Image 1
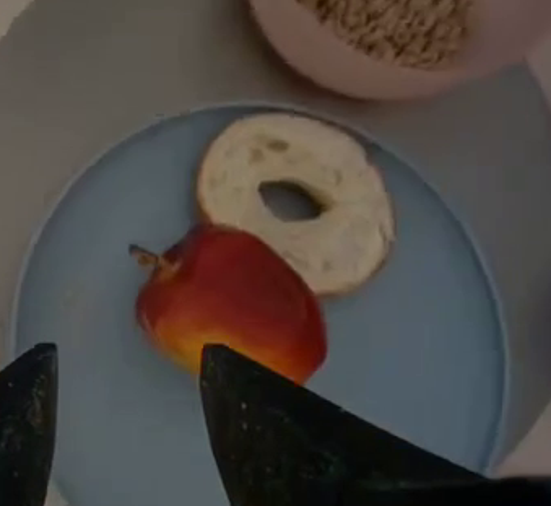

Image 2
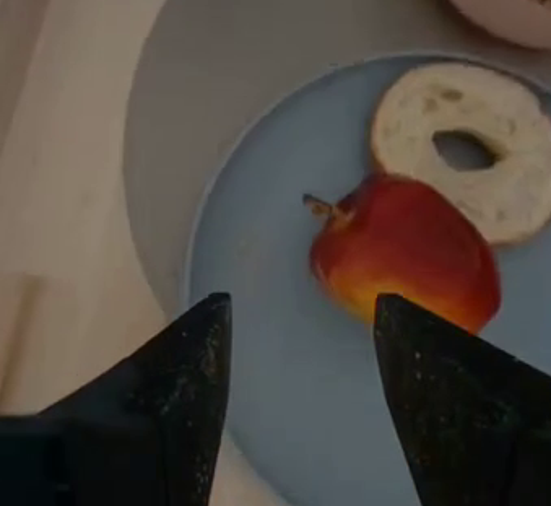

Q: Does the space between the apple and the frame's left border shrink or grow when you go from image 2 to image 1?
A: Shrink
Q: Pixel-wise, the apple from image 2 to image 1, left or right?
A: Left
